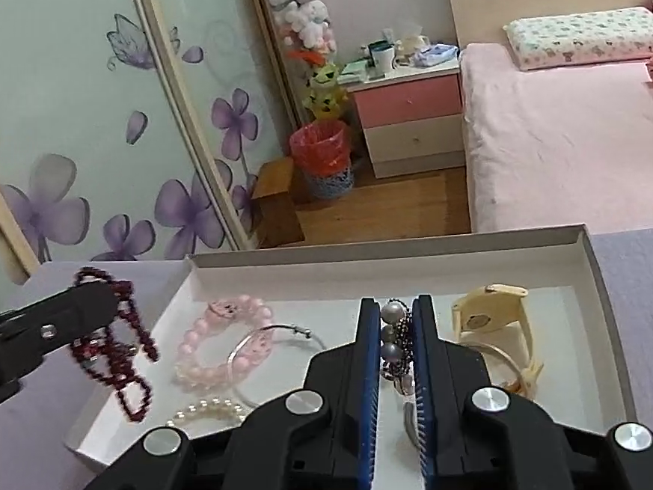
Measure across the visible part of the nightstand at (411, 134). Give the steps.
Real span ≈ 46.1 cm
Endpoints: (401, 68), (418, 172)
Span in the image = √((418 − 401)² + (172 − 68)²) = 105 px
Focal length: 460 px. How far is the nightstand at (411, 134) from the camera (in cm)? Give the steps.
Depth = focal length × real span / span in the image = 460 × 46.1 / 105 = 202.0 cm
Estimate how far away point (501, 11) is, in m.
1.882
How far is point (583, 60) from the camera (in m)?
1.530
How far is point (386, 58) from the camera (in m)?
1.897
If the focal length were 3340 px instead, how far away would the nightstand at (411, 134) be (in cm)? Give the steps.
Depth = focal length × real span / span in the image = 3340 × 46.1 / 105 = 1466.4 cm
